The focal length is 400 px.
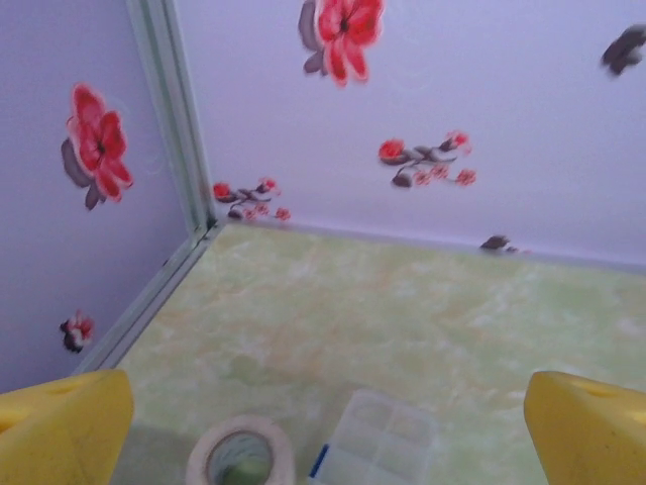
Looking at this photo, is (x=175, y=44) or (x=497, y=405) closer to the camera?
(x=497, y=405)

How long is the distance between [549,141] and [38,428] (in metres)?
0.479

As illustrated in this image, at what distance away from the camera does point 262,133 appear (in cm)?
49.4

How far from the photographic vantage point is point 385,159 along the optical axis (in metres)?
0.475

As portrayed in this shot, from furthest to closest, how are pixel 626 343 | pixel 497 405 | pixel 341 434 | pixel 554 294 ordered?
pixel 554 294 → pixel 626 343 → pixel 497 405 → pixel 341 434

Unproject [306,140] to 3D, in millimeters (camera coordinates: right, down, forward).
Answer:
(-20, -124, 486)

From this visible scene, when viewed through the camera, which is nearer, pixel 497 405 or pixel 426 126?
pixel 497 405

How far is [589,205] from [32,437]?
52.6 centimetres

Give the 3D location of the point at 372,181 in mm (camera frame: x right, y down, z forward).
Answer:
(62, -76, 495)

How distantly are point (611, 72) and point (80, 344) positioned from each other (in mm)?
586

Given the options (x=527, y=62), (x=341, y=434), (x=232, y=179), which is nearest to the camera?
(x=341, y=434)

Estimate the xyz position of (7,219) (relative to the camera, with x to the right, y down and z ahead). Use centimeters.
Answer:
(-25.2, -1.8, 31.4)

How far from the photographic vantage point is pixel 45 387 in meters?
0.078

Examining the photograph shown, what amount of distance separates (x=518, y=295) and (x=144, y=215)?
1.417 ft

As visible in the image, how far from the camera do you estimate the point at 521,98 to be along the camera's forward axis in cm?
40.4

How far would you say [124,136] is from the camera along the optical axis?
42.5 centimetres

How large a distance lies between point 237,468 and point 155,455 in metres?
0.063

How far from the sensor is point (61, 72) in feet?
1.124

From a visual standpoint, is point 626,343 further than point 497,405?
Yes

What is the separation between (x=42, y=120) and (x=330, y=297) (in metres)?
0.305

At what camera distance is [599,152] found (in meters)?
0.415

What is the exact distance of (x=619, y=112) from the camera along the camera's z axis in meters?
0.390

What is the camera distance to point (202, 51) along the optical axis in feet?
1.485
